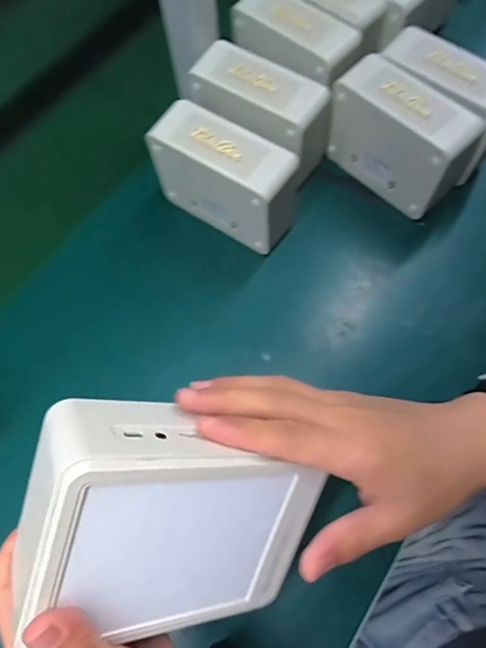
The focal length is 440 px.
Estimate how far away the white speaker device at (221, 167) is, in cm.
44.5
